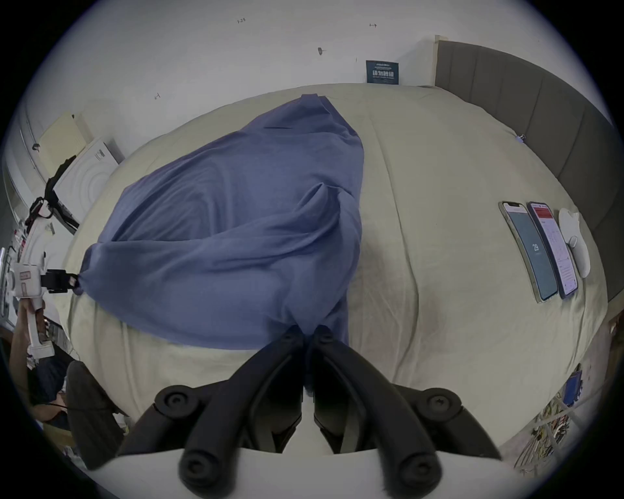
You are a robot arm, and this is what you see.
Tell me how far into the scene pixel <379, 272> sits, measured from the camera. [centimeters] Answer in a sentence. From where the picture was taken, pixel <379, 272> is about 14.5 cm away.
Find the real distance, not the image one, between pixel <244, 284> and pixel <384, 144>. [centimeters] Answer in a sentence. The distance of pixel <244, 284> from pixel <384, 144> is about 26.7 cm.
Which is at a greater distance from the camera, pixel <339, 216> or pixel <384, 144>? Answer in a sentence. In this photo, of pixel <339, 216> and pixel <384, 144>, the more distant one is pixel <384, 144>.
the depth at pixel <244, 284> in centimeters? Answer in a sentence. The depth of pixel <244, 284> is 14.8 cm.
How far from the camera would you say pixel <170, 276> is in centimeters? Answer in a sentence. Looking through the camera, pixel <170, 276> is about 16.3 cm away.
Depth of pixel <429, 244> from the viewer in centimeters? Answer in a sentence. In camera coordinates, pixel <429, 244> has a depth of 15.0 cm.
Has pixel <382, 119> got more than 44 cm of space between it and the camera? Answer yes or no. no
